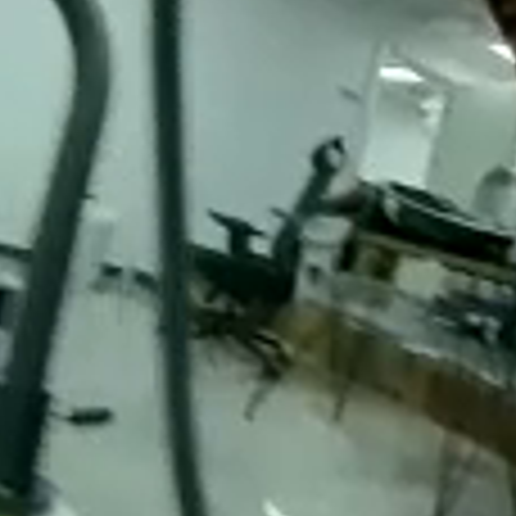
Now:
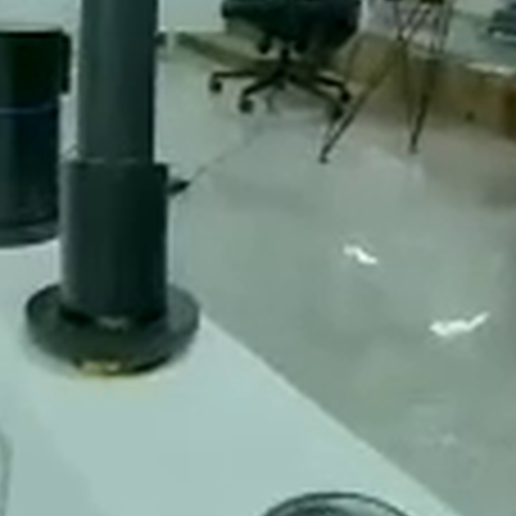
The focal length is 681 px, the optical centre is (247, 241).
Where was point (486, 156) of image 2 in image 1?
[405, 433]
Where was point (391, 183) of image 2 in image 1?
[312, 447]
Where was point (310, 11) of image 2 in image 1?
[258, 270]
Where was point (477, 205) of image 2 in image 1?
[389, 480]
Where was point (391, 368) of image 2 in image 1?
out of view
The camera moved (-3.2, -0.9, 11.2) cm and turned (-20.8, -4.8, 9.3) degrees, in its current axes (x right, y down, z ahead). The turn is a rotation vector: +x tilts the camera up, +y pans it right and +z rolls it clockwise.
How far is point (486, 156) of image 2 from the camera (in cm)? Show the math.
Match in image 1: (405, 433)
Lens distortion: too large to triangulate
Estimated depth ≈ 259.1 cm
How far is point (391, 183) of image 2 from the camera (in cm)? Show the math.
Match in image 1: (312, 447)
Lens distortion: too large to triangulate
Estimated depth ≈ 218.8 cm
